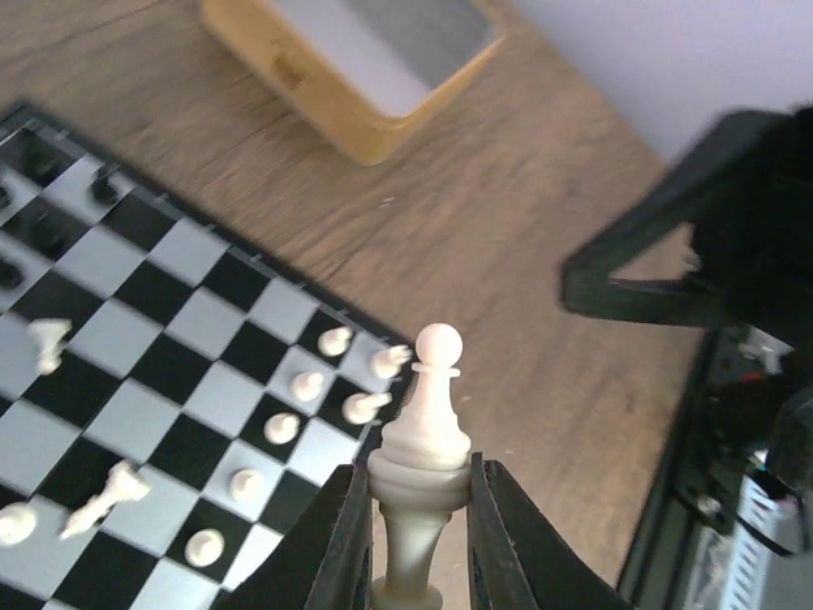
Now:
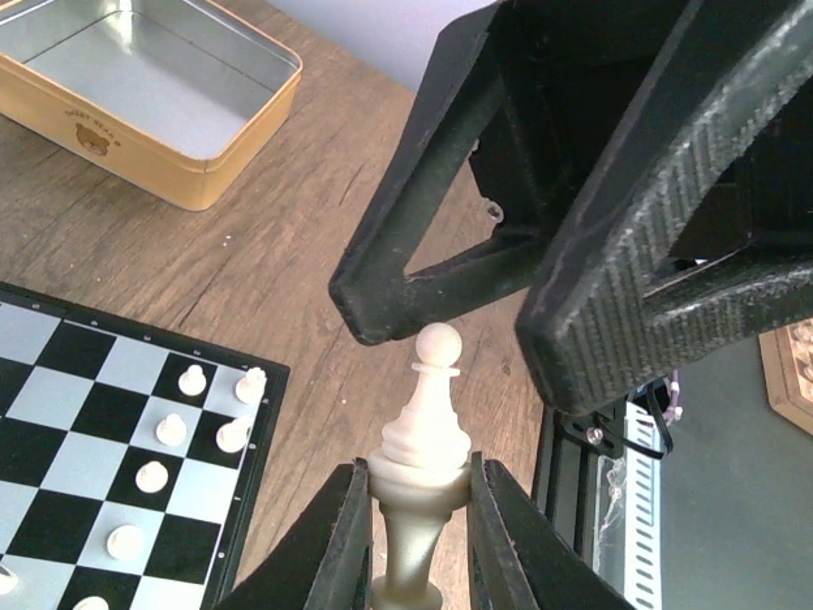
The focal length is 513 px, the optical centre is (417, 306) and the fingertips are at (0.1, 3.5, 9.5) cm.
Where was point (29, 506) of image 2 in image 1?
[171, 424]
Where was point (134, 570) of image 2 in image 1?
[249, 515]
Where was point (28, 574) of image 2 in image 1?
[160, 488]
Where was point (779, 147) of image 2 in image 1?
out of view
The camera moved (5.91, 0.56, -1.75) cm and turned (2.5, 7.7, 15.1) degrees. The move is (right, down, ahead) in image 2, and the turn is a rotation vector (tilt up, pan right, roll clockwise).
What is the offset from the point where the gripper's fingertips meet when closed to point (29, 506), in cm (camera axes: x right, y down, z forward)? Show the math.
Same point in image 1: (171, 424)
Lens distortion: small
With the camera's turn undone = (171, 424) rotated by (-2.5, -7.7, -15.1) degrees = (124, 533)
Shift in x = 124 − 29 = 95 px
Pixels from centre = 124 − 417 = -293 px
Depth = (focal length × move right − pixels from centre × move ahead) / shift = (513 × 5.91 − (-293) × (-1.75)) / 95 = (3031.83 − 512.75) / 95 = 2519.08 / 95 = 26.5 cm
Right of the camera ≈ -20.4 cm
Down from the camera ≈ 10.5 cm
From the fingertips = (right, down, depth) − fingertips = (-20.4, 10.5, 26.5) − (0.1, 3.5, 9.5) = (-20.5, 7.0, 17.0) cm
Between the fingers? no
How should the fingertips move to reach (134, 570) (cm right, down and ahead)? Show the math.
Same point in image 1: (249, 515)
Lens distortion: small
With the camera's turn undone = (249, 515) rotated by (-2.5, -7.7, -15.1) degrees = (234, 601)
Shift in x = 234 − 134 = 100 px
Pixels from centre = 234 − 417 = -183 px
Depth = (focal length × move right − pixels from centre × move ahead) / shift = (513 × 5.91 − (-183) × (-1.75)) / 100 = (3031.83 − 320.25) / 100 = 2711.58 / 100 = 27.1 cm
Right of the camera ≈ -15.2 cm
Down from the camera ≈ 14.1 cm
From the fingertips = (right, down, depth) − fingertips = (-15.2, 14.1, 27.1) − (0.1, 3.5, 9.5) = (-15.3, 10.6, 17.6) cm
Between the fingers? no
